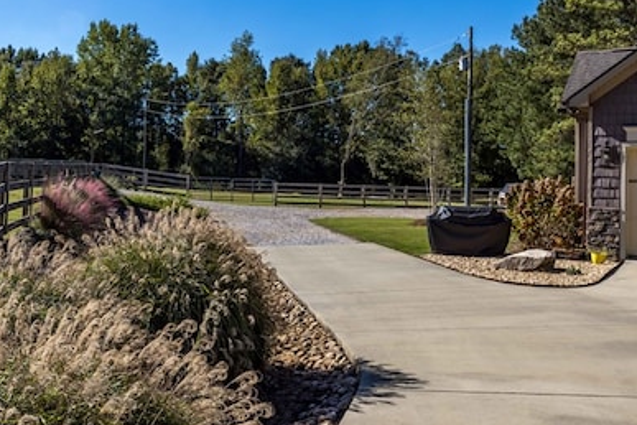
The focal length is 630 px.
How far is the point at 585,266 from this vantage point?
11.4 metres

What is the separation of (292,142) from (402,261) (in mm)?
39662

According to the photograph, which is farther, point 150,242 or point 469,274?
point 469,274

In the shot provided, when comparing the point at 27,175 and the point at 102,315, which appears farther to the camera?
the point at 27,175

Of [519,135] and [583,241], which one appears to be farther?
[519,135]

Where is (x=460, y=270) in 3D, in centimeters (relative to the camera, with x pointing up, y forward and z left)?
(-89, 1029, -217)

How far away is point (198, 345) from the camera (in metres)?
3.97

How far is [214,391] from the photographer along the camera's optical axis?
2.95 metres

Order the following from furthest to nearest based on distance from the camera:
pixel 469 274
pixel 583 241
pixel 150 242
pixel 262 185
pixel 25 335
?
pixel 262 185
pixel 583 241
pixel 469 274
pixel 150 242
pixel 25 335

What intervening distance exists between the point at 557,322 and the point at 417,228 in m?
11.9

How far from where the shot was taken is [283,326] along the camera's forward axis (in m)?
6.07

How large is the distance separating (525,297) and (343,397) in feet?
14.1

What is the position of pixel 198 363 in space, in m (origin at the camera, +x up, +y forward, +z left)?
(-0.73, 3.12, 0.59)

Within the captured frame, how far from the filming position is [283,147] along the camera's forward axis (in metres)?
49.6

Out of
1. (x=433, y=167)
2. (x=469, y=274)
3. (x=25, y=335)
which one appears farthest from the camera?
(x=433, y=167)

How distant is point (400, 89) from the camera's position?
130ft

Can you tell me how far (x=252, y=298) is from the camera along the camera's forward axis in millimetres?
5179

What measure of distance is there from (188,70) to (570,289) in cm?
4994

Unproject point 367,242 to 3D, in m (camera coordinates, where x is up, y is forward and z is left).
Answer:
(-0.63, 13.95, -1.03)

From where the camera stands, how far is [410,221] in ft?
71.3

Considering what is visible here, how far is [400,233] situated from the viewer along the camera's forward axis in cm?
1690

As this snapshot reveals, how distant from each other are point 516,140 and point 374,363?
28395 mm

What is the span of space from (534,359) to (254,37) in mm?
51061
